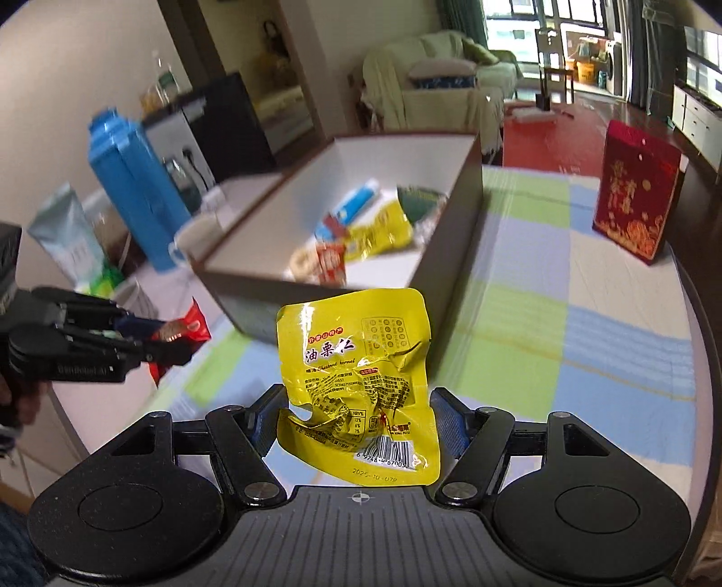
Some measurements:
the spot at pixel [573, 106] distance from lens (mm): 961
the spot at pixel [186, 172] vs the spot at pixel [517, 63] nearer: spot at pixel [186, 172]
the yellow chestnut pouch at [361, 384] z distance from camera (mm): 136
